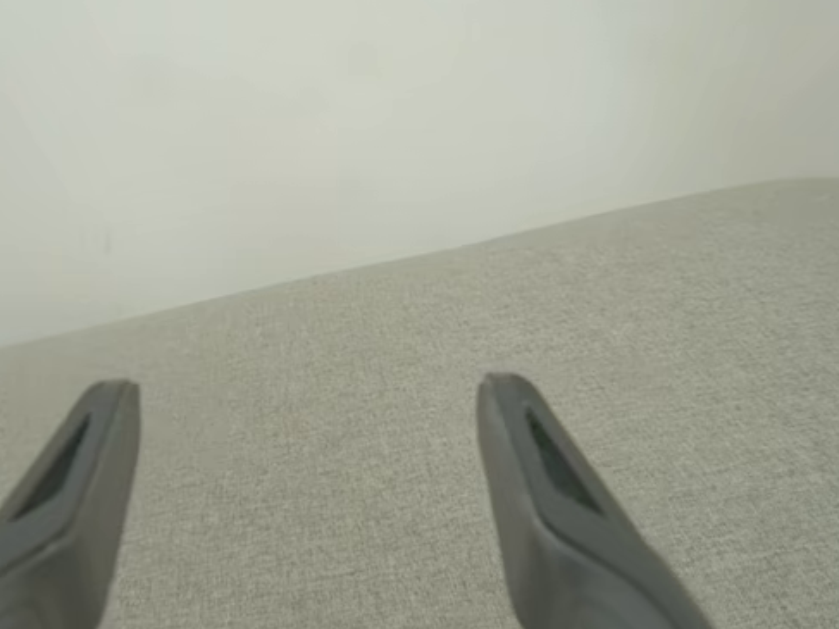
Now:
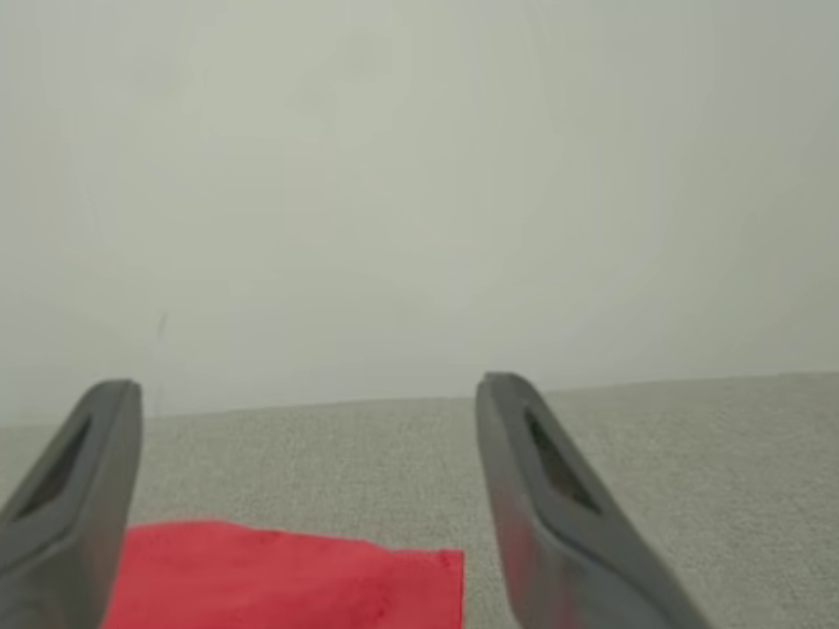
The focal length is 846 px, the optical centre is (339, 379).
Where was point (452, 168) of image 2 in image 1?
[372, 29]
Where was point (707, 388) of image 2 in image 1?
[648, 208]
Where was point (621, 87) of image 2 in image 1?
out of view
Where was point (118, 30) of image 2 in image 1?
out of view
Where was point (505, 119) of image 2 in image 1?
out of view
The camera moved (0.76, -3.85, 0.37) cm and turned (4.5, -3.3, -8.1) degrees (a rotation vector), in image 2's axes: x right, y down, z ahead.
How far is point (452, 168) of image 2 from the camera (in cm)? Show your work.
Match in image 1: (372, 29)
Lens distortion: small
Corrected for the turn = (372, 29) rotated by (-4.5, 3.3, 8.1) degrees = (463, 114)
Disparity in y = 114 - 168 = -54 px
Pixels from centre = 114 - 379 = -265 px
Depth = (focal length · move down - pixels from centre · move ahead) / disparity = (846 · (-3.85) - (-265) · 0.37) / (-54) = (-3257.1 - (-98.05)) / (-54) = -3159.05 / (-54) = 58.5 cm
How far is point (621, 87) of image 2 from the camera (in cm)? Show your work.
Match in image 1: out of view, so can't triangulate
Depth ≈ 56.2 cm
